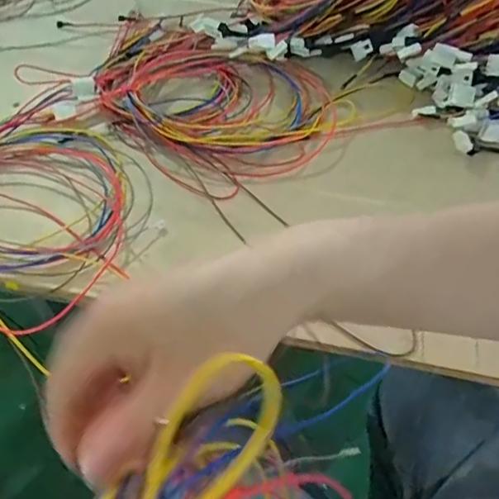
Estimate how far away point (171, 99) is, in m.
0.581
